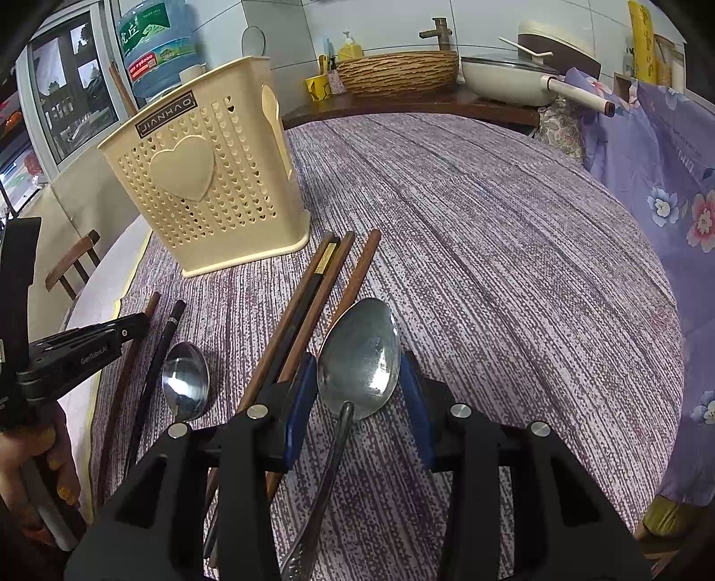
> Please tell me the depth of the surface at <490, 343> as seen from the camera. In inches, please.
Relative to the camera, the surface at <490, 343> sits at a depth of 5.3 in.
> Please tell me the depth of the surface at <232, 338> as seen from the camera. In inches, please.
Relative to the camera, the surface at <232, 338> sits at a depth of 6.7 in.
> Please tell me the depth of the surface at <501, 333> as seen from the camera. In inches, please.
Relative to the camera, the surface at <501, 333> sits at a depth of 5.5 in.
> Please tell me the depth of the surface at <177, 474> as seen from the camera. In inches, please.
Relative to the camera, the surface at <177, 474> sits at a depth of 1.7 in.
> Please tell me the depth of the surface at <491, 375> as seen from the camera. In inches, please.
Relative to the camera, the surface at <491, 375> sits at a depth of 4.9 in.
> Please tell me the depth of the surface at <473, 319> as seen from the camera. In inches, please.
Relative to the camera, the surface at <473, 319> sits at a depth of 5.8 in.
